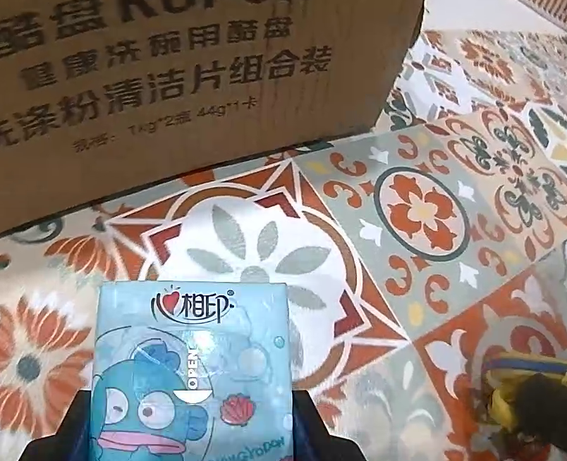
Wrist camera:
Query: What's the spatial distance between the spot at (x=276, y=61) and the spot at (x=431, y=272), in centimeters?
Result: Around 10.9 centimeters.
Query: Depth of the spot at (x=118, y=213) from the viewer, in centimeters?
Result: Around 17.4 centimeters.
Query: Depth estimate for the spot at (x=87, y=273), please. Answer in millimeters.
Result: About 156 millimeters.
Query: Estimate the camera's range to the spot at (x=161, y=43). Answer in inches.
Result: Somewhere near 4.9 inches.
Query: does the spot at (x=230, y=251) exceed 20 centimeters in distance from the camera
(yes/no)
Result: No
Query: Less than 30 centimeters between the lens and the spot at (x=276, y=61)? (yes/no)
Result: Yes
